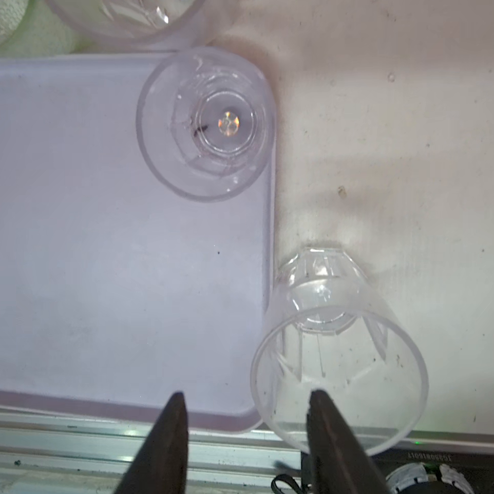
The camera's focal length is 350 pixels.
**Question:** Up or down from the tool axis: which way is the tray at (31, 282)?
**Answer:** down

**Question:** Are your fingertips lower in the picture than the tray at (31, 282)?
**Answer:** yes

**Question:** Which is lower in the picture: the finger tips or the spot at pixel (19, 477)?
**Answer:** the spot at pixel (19, 477)

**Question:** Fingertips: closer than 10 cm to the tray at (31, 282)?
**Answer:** no

